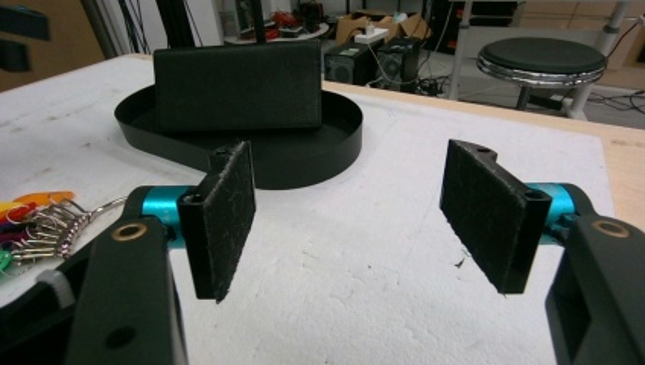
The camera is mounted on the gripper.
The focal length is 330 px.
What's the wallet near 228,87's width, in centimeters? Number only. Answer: 8.9
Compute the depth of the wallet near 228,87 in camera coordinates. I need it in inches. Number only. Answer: 14.1
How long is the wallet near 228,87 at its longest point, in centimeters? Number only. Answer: 18.3
